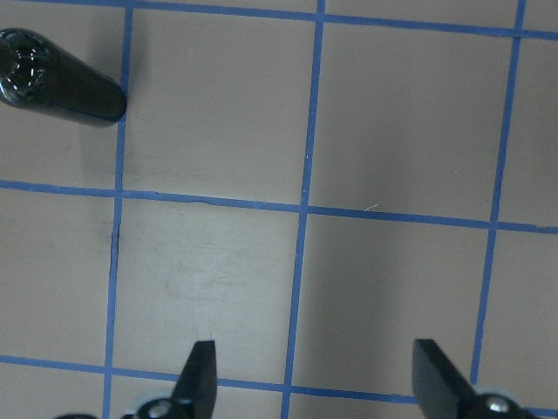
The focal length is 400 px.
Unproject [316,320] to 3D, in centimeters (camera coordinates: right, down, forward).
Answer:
(4.4, 14.7, 52.8)

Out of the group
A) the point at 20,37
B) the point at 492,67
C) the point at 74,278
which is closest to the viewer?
the point at 20,37

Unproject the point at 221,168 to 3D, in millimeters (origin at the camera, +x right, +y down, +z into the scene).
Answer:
(-78, -52, 519)

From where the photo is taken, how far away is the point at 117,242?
1.737 feet

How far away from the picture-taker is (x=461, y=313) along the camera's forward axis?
1.710 feet

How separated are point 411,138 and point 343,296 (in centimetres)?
22.0

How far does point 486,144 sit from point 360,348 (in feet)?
1.005

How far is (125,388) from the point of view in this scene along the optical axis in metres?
0.542

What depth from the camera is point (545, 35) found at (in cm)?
49.5

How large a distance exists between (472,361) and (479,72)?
37.0 centimetres

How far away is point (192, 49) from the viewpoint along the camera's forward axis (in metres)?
0.510

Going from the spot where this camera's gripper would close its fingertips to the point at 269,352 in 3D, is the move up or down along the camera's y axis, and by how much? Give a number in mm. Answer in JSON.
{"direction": "down", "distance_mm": 131}

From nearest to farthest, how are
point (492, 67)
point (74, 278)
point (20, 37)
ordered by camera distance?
point (20, 37)
point (492, 67)
point (74, 278)

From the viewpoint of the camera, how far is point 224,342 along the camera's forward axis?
534 millimetres

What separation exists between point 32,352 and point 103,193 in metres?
0.239

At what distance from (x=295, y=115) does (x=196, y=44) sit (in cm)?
15.4

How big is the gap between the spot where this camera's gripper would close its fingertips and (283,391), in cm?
41.8

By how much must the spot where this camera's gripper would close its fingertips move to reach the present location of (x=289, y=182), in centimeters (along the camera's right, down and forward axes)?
(-0.4, -9.3, 35.7)

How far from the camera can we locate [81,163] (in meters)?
0.524

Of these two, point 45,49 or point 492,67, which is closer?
point 45,49

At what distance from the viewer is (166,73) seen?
0.513 metres

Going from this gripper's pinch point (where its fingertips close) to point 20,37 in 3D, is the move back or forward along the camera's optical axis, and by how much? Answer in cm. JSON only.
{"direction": "forward", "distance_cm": 18.3}

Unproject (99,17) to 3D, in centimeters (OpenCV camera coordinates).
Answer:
(-23.3, -24.3, 51.1)

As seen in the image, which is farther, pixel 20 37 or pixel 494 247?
pixel 494 247

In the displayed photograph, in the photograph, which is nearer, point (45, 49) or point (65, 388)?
point (45, 49)

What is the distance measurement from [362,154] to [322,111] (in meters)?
0.075

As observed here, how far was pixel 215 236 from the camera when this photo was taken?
1.723 ft
